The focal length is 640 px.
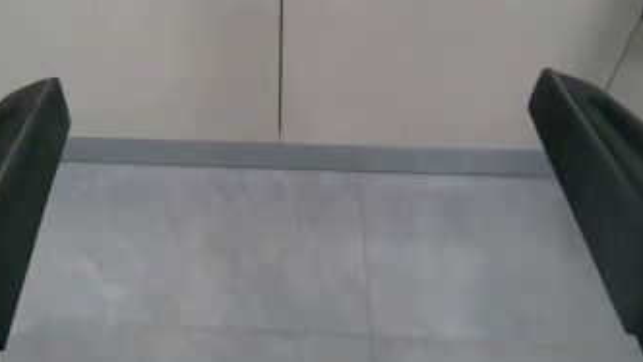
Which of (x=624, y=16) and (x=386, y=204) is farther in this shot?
(x=386, y=204)

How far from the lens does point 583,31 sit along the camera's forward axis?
2.332ft

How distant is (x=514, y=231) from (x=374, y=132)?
9.67 inches

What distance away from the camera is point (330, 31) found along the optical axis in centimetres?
69.7

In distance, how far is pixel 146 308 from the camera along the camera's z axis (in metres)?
0.776

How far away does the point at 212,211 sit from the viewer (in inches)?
34.59

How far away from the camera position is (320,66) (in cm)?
73.7

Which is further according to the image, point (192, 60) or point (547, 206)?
point (547, 206)

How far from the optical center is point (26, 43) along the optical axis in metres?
0.683

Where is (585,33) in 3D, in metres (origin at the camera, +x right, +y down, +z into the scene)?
(0.292, -0.165, 0.713)

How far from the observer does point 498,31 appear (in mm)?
707

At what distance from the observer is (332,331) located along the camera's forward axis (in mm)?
783

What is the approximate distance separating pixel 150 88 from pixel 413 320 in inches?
17.02

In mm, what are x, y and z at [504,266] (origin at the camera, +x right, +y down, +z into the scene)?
(237, 110, 862)

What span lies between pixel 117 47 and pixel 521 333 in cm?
59.6

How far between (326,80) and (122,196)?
346mm

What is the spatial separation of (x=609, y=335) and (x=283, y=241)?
16.46 inches

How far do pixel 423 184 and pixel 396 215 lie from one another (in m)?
0.070

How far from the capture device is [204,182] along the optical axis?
0.905 metres

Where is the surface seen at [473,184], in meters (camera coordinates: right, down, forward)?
(0.218, 0.004, 0.940)
